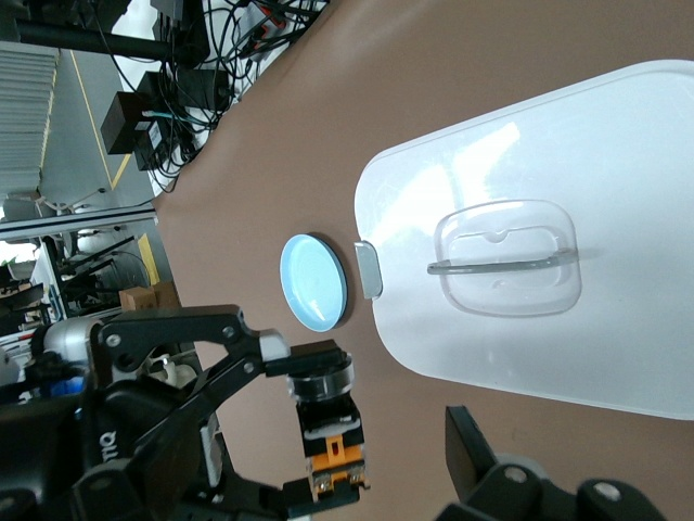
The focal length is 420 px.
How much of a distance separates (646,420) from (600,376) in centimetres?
18.9

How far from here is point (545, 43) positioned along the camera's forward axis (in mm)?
427

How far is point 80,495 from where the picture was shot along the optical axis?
0.099 meters

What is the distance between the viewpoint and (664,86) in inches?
9.81

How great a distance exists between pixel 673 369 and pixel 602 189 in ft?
0.422

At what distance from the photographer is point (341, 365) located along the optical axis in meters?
0.196

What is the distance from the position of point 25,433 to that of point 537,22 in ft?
1.711

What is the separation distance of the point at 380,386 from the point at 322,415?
550mm

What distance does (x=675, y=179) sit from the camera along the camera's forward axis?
0.833 feet

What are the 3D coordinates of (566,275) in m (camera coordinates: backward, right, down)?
(-0.314, 0.163, 0.010)

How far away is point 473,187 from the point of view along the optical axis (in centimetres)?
35.6

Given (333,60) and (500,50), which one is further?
(333,60)

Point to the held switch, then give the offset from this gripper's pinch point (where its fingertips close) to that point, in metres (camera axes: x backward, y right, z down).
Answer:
(331, 417), offset (-0.025, 0.003, 0.010)

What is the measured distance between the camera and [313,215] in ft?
2.476

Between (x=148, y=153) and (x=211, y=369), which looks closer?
(x=211, y=369)

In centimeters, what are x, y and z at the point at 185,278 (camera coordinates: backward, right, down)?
(-125.7, -49.1, 4.8)

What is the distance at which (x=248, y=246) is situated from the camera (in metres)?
0.944

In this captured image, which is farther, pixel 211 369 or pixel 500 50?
pixel 500 50
